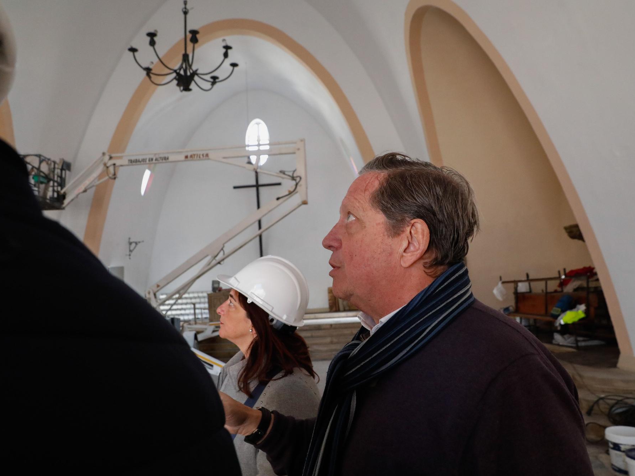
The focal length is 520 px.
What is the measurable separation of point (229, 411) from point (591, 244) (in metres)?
4.67

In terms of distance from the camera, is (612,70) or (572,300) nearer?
(612,70)

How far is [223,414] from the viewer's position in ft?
2.24

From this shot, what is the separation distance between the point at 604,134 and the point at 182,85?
648cm

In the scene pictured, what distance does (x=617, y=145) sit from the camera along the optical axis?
4.16 meters

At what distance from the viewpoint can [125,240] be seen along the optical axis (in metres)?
14.6

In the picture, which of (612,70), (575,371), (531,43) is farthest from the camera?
(575,371)

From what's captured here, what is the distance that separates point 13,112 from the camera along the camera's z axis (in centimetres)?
925

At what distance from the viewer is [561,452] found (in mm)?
1186

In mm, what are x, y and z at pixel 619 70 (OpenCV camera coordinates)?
(2206, -1223, 3736)

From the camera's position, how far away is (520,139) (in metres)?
7.91

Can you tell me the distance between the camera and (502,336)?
1333 mm

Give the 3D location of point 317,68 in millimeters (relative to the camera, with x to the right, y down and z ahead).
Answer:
(2, -3267, 9971)

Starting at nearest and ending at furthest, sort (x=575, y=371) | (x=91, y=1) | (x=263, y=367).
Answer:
(x=263, y=367) < (x=575, y=371) < (x=91, y=1)

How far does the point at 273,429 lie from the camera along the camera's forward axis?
1.88m

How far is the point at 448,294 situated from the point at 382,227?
32 cm

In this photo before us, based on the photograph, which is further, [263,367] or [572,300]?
[572,300]

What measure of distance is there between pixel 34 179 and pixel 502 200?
317 inches

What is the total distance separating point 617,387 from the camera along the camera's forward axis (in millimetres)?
5005

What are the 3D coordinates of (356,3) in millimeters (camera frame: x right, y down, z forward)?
(617, -3703, 8154)

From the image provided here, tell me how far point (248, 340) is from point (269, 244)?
1466 cm

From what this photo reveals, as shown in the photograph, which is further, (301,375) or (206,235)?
(206,235)

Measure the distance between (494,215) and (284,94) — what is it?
11045 millimetres
